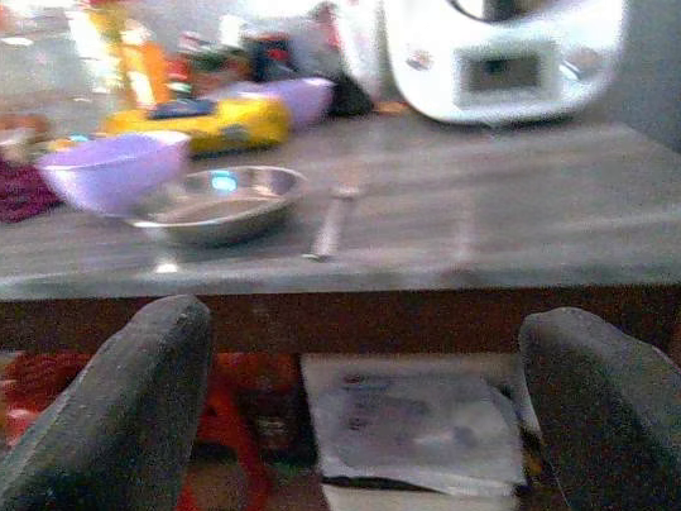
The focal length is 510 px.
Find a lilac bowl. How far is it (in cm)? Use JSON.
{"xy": [100, 176], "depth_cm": 46.5}
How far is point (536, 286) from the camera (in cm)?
33.1
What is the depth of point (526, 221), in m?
0.391
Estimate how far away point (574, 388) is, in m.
0.082
